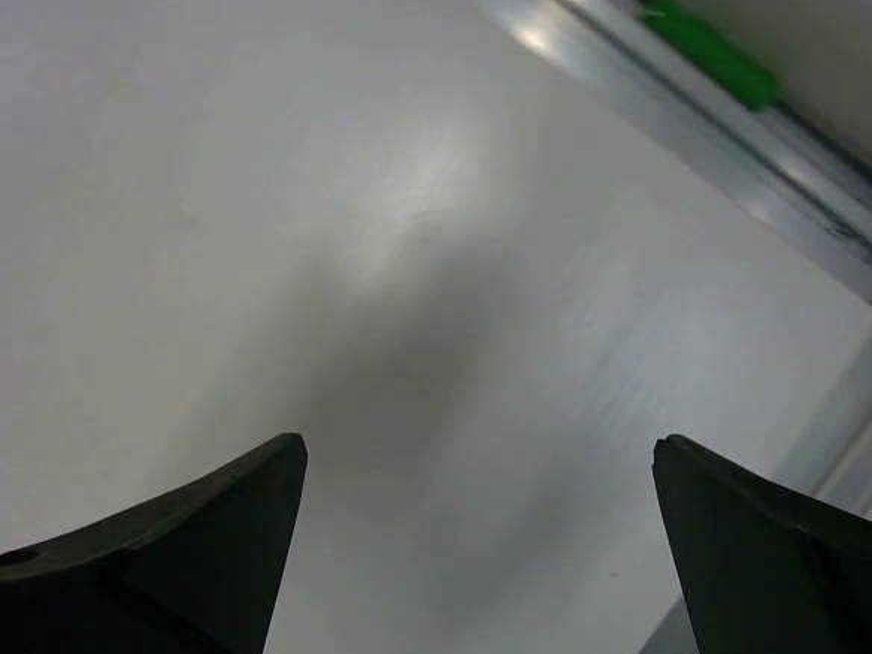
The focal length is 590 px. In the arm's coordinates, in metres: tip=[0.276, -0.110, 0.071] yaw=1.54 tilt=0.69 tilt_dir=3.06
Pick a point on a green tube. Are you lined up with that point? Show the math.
Green tube: pixel (732, 69)
Going straight down, the gripper lands at: (469, 379)
Error right in the image: about 0.116 m
Error up in the image: about 0.130 m
Image right, in the arm's axes = (cos(yaw), sin(yaw)) = (cos(1.54), sin(1.54)) = (0.031, 1.000)
Image up, in the arm's axes = (-sin(yaw), cos(yaw)) = (-1.000, 0.031)
Move = error right * image right + error up * image up = 0.116 * (0.031, 1.000) + 0.130 * (-1.000, 0.031) = (-0.126, 0.120) m
Goal = tip + move = (0.276, -0.110) + (-0.126, 0.120) = (0.150, 0.010) m
Distance to move = sqrt((-0.126)^2 + 0.120^2) = 0.174 m
Lined up (within 0.02 m)? 0.174 >= 0.02, so no
